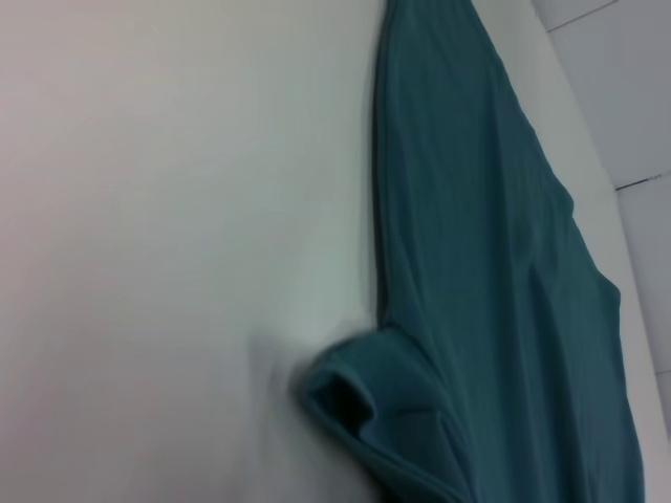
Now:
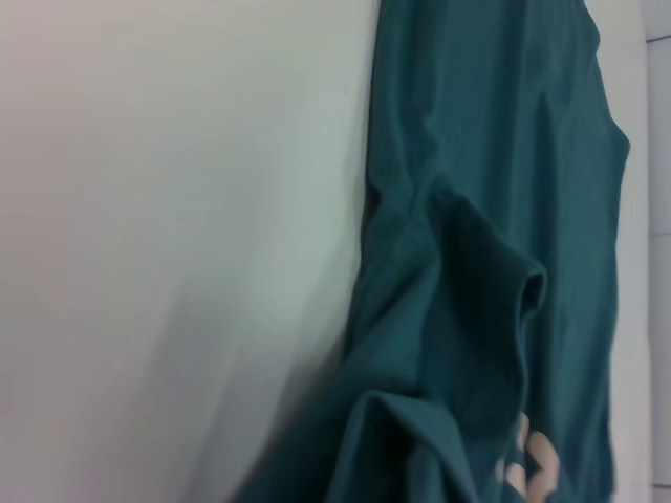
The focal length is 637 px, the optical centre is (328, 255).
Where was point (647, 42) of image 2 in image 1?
[616, 190]
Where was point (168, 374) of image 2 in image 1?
out of view
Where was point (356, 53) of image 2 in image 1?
[371, 278]
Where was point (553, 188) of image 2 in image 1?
[558, 356]
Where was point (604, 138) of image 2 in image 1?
[594, 292]
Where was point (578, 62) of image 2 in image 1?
[557, 229]
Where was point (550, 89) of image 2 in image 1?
[538, 261]
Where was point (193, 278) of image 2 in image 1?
out of view
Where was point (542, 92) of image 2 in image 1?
[531, 266]
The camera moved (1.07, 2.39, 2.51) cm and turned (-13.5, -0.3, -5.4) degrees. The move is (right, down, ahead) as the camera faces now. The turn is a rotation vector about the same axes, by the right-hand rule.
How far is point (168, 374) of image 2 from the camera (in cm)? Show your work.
Match in image 1: out of view, so can't triangulate
Depth ≈ 14.9 cm
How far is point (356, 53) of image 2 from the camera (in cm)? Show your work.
Match in image 1: (371, 278)
Lens distortion: small
Corrected for the turn = (371, 278) rotated by (13.5, 0.3, 5.4) degrees = (380, 131)
Shift in y = 131 - 53 = 78 px
Pixels from centre = 131 - 255 = -124 px
Depth = (focal length · move down - pixels from centre · move ahead) / shift = (637 · 2.39 - (-124) · 2.51) / 78 = (1522.43 - (-311.24)) / 78 = 1833.67 / 78 = 23.5 cm
